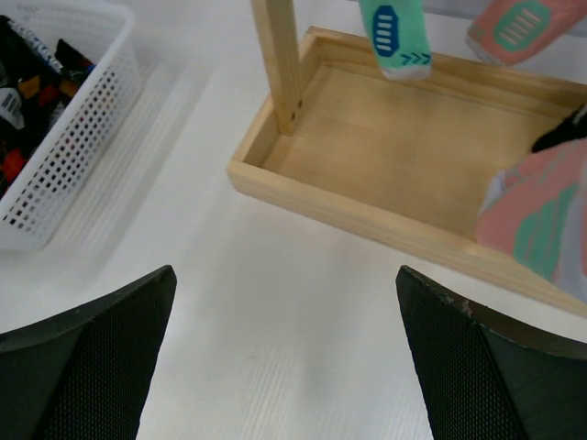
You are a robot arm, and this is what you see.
### is the mint green sock at 394,22 more right than the gripper fingers
Write 1 for yes and 0 for no.
1

### Need depth of the pink sock at 515,29 from the camera.
36.5cm

### the depth at the mint green sock at 394,22?
33.5cm

### Figure out whether the pink sock at 515,29 lies left or right of the hand.
right

### Compared with the jaws, is the white basket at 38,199 on the left or the right?
left

### If the gripper moves 50cm in the direction it points, is it still short of the white basket, or not? Write 1 for yes and 0 for no.
0

